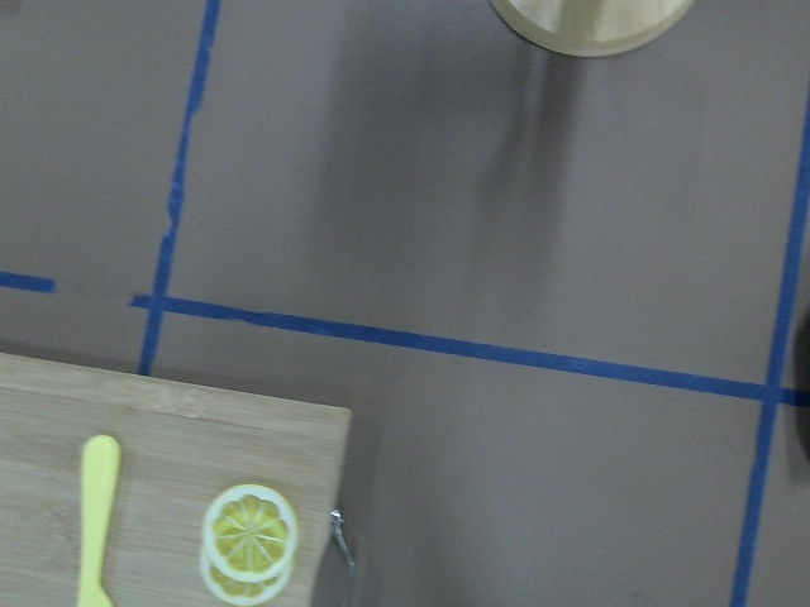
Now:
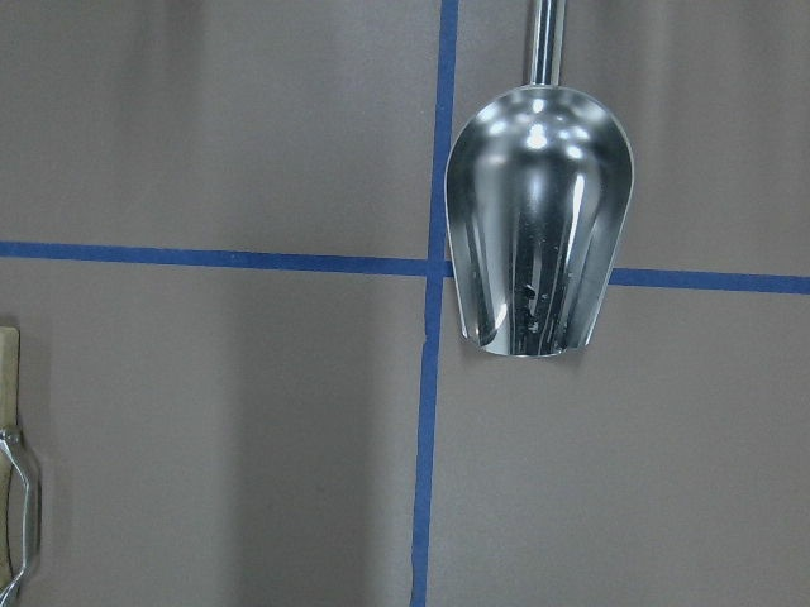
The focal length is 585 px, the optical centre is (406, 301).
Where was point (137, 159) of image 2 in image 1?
[489, 260]
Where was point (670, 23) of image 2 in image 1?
out of view
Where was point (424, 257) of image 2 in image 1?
[762, 383]
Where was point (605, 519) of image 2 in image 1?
out of view
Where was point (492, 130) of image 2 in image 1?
out of view
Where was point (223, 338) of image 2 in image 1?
[557, 439]
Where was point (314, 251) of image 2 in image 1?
[655, 365]
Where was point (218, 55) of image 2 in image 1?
[579, 171]
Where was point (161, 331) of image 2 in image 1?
[495, 427]
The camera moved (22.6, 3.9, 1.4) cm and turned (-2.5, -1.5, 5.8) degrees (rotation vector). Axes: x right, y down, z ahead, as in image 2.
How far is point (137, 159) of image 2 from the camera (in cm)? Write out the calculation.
Same point in image 1: (489, 260)
Lens distortion: small
Without the rotation = (489, 260) rotated by (2.5, 1.5, -5.8) degrees = (499, 225)
Parallax in x = 499 - 137 = 362 px
Pixels from centre = 499 - 406 = 93 px
Depth = (focal length · move right - pixels from centre · move ahead) / parallax = (585 · 22.6 - 93 · 1.4) / 362 = (13221 - 130.2) / 362 = 13090.8 / 362 = 36.2 cm
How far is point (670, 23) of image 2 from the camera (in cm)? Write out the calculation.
Same point in image 1: out of view, so can't triangulate
Depth by eye ≈ 33.5 cm
